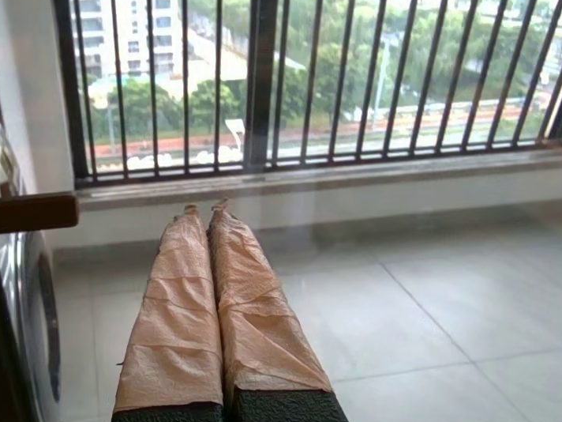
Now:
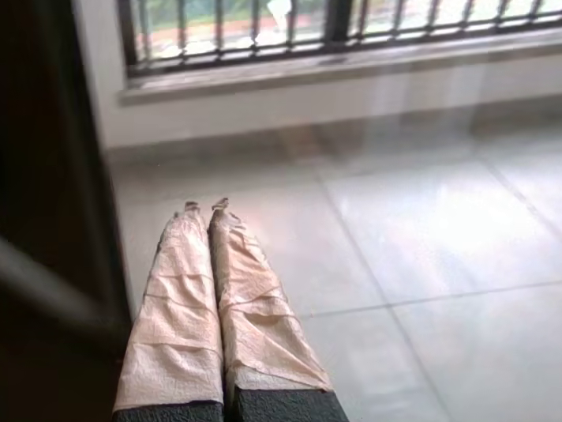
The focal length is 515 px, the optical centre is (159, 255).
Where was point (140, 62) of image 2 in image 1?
[89, 175]
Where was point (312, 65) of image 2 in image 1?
[236, 182]
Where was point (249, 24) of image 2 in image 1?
[182, 147]
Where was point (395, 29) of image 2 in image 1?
[302, 155]
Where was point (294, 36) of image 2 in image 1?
[219, 158]
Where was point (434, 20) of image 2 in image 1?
[333, 150]
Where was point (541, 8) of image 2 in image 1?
[416, 143]
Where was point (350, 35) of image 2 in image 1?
[267, 158]
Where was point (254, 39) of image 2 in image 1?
[186, 160]
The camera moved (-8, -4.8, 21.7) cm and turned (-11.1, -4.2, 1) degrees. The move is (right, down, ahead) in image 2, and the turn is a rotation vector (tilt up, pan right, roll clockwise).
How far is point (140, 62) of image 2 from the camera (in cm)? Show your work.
In image 1: (89, 175)
Lens distortion: small
Without the rotation = (89, 175) rotated by (11.1, 4.2, -1) degrees = (122, 70)
Disparity in x = 122 - 140 = -18 px
Pixels from centre = 122 - 159 = -37 px
Depth = (focal length * move right - pixels from centre * move ahead) / disparity = (515 * (-8) - (-37) * 21.7) / (-18) = (-4120 - (-802.9)) / (-18) = -3317.1 / (-18) = 184.3 cm
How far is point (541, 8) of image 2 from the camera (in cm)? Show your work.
In image 1: (416, 143)
Lens distortion: small
Without the rotation = (416, 143) rotated by (11.1, 4.2, -1) degrees = (481, 19)
Disparity in x = 481 - 541 = -60 px
Pixels from centre = 481 - 159 = 322 px
Depth = (focal length * move right - pixels from centre * move ahead) / disparity = (515 * (-8) - 322 * 21.7) / (-60) = (-4120 - 6987.4) / (-60) = -11107.4 / (-60) = 185.1 cm
